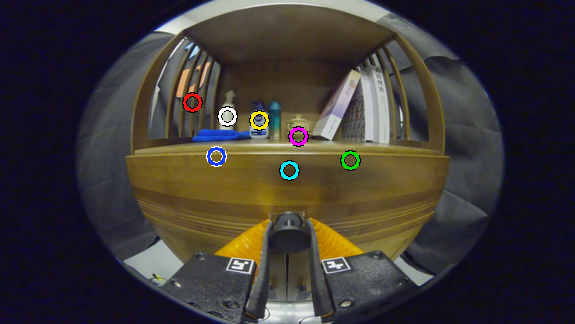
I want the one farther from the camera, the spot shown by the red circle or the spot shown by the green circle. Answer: spot shown by the red circle
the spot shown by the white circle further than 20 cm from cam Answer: yes
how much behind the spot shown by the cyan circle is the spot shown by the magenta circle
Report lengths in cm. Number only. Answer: 25.8
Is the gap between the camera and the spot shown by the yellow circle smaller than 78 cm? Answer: yes
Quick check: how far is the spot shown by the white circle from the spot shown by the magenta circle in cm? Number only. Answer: 23.8
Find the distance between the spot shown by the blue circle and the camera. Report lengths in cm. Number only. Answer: 13.4
